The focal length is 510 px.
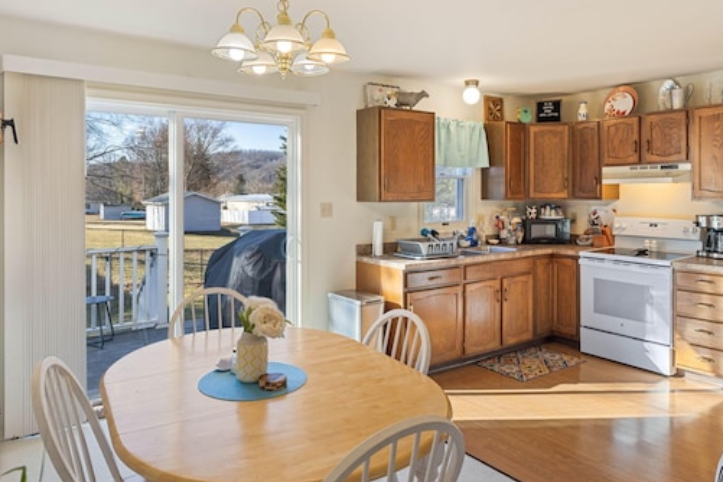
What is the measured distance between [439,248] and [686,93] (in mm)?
2474

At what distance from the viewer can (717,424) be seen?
10.3ft

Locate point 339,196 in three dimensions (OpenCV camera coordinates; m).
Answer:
(-0.18, -0.36, 4.08)

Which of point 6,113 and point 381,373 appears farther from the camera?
point 6,113

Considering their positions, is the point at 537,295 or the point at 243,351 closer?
the point at 243,351

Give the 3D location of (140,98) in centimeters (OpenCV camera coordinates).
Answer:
(-140, -90, 319)

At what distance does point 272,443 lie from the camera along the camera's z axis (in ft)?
4.54

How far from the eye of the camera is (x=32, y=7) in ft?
8.71

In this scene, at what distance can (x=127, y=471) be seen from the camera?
2614mm

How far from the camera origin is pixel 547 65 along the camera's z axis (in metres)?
3.95

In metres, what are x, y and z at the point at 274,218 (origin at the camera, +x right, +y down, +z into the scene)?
(-0.66, -0.17, 3.87)

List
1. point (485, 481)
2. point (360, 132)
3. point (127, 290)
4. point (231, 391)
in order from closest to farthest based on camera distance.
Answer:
point (231, 391) < point (485, 481) < point (127, 290) < point (360, 132)

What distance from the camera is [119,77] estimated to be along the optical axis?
3.07m

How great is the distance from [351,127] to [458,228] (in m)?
1.54

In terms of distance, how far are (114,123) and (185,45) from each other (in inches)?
26.9

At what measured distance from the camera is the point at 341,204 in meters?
4.09

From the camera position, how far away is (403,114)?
4086 mm

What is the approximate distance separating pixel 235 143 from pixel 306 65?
1.56 m

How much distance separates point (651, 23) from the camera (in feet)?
9.71

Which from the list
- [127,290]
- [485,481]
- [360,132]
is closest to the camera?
[485,481]

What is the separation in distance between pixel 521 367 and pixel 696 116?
2.42 metres

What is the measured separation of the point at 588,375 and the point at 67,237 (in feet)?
12.3

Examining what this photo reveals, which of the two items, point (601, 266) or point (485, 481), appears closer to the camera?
point (485, 481)
